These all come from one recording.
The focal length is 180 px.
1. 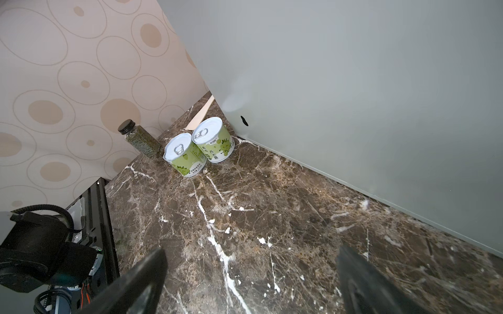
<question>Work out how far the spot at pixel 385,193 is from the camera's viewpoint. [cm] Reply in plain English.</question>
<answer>The spot at pixel 385,193 is at a depth of 21.0cm.</answer>
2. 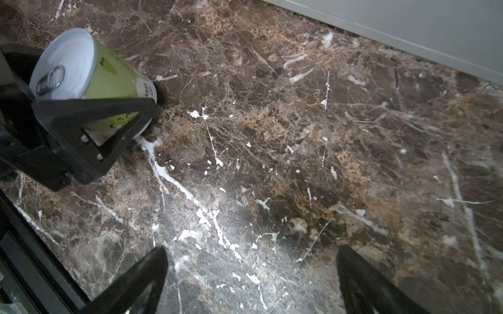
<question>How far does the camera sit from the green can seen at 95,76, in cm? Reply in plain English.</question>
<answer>The green can seen at 95,76 sits 13.6cm from the camera.</answer>
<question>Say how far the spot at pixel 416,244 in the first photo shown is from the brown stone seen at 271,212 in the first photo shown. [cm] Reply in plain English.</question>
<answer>From the spot at pixel 416,244 in the first photo shown to the brown stone seen at 271,212 in the first photo shown it is 17.1cm.</answer>
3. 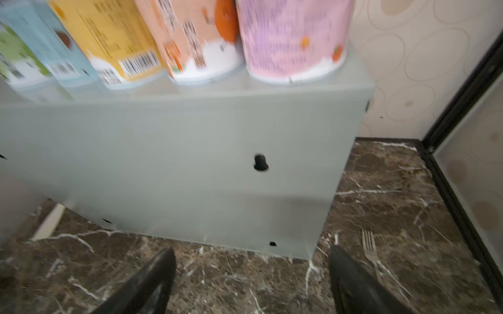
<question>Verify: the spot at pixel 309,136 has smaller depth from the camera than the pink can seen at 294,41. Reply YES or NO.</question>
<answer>NO</answer>
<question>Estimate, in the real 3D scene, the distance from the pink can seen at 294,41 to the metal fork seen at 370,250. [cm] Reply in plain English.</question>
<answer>The 3D distance between the pink can seen at 294,41 and the metal fork seen at 370,250 comes to 40.6cm.</answer>
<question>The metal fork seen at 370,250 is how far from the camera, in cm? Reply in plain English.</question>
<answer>The distance from the camera to the metal fork seen at 370,250 is 35.0cm.</answer>
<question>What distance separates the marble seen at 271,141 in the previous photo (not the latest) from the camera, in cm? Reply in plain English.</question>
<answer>The distance between the lens and the marble seen at 271,141 in the previous photo (not the latest) is 16.7cm.</answer>
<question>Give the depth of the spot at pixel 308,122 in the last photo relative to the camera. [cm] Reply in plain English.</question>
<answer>The distance from the camera to the spot at pixel 308,122 in the last photo is 12.6cm.</answer>
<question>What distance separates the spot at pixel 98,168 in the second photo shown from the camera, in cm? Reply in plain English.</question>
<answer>Looking through the camera, the spot at pixel 98,168 in the second photo shown is about 15.4cm away.</answer>
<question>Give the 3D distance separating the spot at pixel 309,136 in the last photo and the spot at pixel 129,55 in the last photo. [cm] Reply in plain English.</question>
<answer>From the spot at pixel 309,136 in the last photo to the spot at pixel 129,55 in the last photo it is 15.5cm.</answer>
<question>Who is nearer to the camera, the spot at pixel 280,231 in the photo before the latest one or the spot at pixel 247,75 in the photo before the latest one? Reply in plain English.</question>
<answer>Checking the spot at pixel 280,231 in the photo before the latest one against the spot at pixel 247,75 in the photo before the latest one, the one with less depth is the spot at pixel 280,231 in the photo before the latest one.</answer>
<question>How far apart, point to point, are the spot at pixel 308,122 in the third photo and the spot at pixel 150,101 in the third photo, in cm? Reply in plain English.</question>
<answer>The straight-line distance between the spot at pixel 308,122 in the third photo and the spot at pixel 150,101 in the third photo is 12.0cm.</answer>
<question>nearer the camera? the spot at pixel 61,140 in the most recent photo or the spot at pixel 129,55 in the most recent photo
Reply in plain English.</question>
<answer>Of the two, the spot at pixel 61,140 in the most recent photo and the spot at pixel 129,55 in the most recent photo, the one nearest the camera is the spot at pixel 129,55 in the most recent photo.</answer>
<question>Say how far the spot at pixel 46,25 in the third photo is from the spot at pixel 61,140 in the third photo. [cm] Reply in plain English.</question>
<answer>Taking depth into account, the spot at pixel 46,25 in the third photo and the spot at pixel 61,140 in the third photo are 10.7cm apart.</answer>
